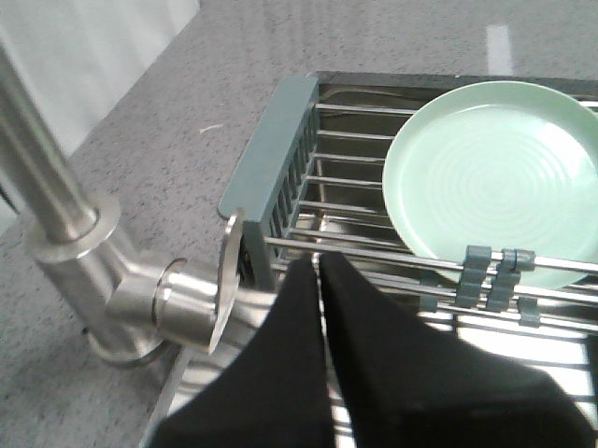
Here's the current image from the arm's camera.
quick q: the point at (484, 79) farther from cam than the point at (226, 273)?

Yes.

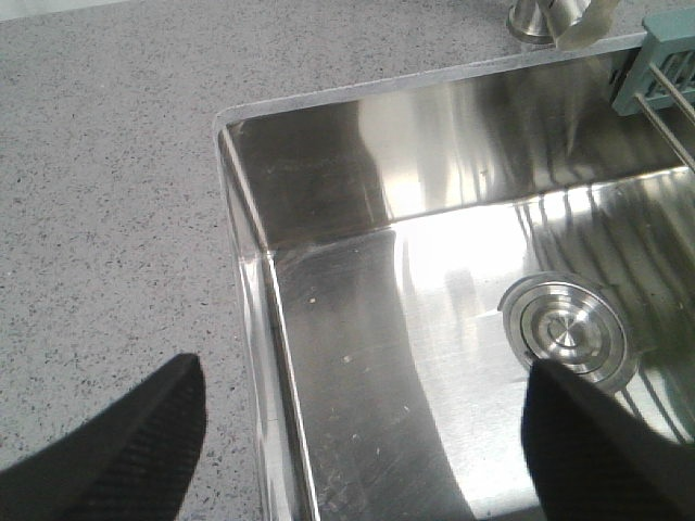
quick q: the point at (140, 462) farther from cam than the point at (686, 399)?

No.

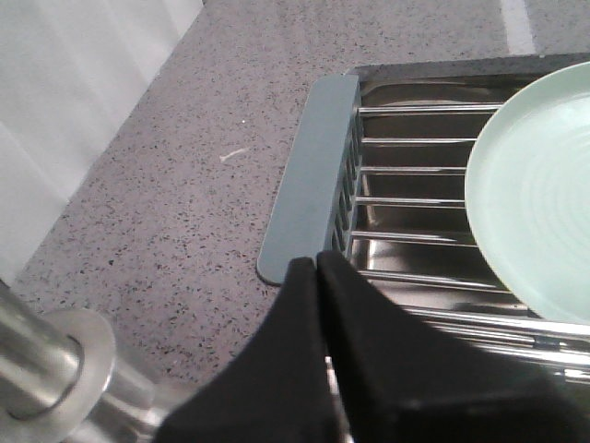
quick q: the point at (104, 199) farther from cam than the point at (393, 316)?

Yes.

